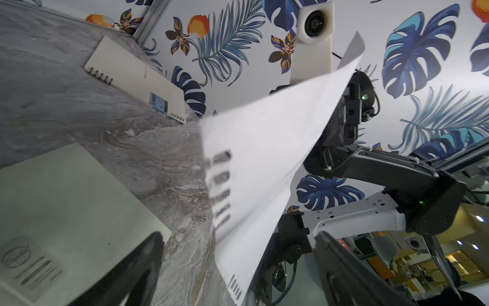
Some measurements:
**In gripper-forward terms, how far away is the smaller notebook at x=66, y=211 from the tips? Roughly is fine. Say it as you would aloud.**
Four inches

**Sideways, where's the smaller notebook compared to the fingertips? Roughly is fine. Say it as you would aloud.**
Nine inches left

